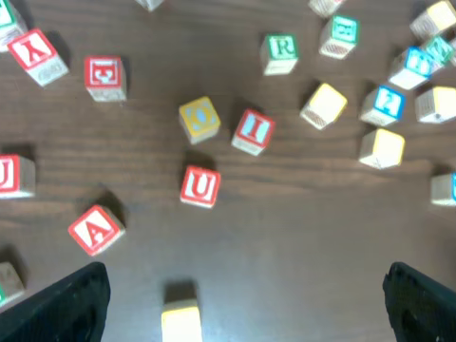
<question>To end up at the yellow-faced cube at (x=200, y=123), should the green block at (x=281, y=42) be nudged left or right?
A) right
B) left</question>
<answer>B)</answer>
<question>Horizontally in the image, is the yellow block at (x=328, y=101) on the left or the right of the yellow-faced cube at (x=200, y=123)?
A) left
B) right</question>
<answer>B)</answer>
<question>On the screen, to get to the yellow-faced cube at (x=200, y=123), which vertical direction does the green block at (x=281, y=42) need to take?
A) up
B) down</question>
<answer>B)</answer>
